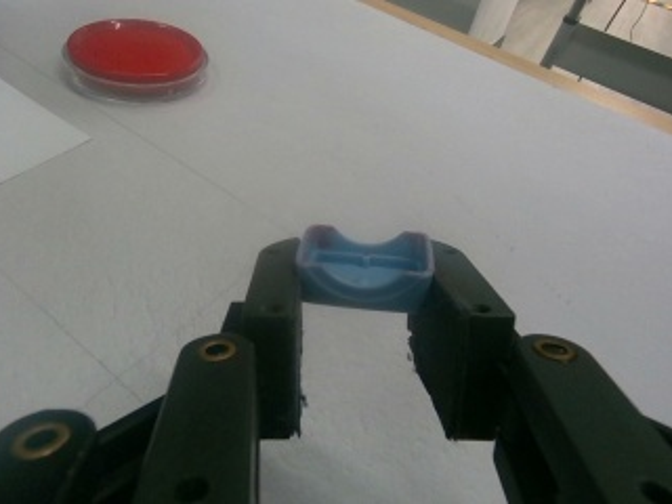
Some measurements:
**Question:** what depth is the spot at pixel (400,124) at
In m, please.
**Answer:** About 0.287 metres from the camera.

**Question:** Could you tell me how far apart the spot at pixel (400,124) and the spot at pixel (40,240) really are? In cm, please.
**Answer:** Straight line: 20.7 centimetres.

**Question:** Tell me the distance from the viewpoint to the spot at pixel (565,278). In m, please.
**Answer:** Depth: 0.220 metres.

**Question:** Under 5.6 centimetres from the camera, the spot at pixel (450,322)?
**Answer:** No.

